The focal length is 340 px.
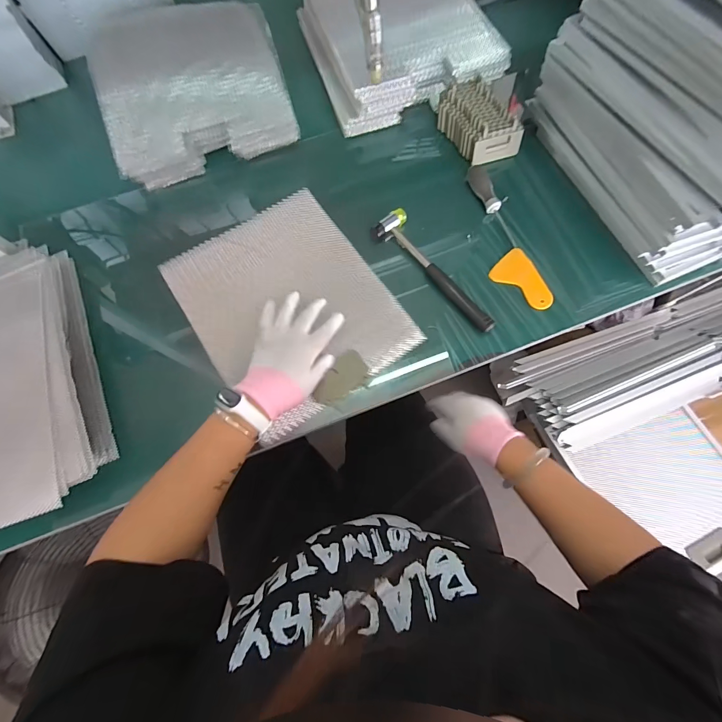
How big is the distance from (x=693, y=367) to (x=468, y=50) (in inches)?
28.00

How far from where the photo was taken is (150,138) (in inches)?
20.72

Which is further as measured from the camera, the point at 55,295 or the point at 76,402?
the point at 55,295

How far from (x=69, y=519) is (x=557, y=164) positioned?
0.918 metres

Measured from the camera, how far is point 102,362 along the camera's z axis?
1.683 ft

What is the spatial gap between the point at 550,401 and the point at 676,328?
0.300 metres

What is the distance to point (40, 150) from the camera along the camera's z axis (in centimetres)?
69.0

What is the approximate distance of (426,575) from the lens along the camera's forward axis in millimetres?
277

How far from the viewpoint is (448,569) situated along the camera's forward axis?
0.270 m

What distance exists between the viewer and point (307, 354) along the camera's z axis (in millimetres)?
439

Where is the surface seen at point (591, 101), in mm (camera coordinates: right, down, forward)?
(326, -368, 482)

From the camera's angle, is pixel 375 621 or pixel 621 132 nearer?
pixel 375 621

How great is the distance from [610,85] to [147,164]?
0.668 m

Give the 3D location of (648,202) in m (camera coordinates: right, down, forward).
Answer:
(0.392, -0.215, 0.463)

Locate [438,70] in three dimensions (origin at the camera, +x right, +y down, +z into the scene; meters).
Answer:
(0.135, -0.509, 0.596)

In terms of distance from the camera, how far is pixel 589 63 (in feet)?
1.502

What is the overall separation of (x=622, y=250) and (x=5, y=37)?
42.66 inches

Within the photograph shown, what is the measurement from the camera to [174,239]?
1046 millimetres

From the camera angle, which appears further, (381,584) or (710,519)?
(710,519)

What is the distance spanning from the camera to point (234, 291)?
53.0 cm

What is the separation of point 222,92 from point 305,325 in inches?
16.64

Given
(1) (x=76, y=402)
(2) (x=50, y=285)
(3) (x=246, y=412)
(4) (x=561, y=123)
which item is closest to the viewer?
(3) (x=246, y=412)

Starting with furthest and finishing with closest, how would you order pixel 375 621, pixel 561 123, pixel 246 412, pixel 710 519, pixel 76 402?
1. pixel 710 519
2. pixel 561 123
3. pixel 76 402
4. pixel 246 412
5. pixel 375 621
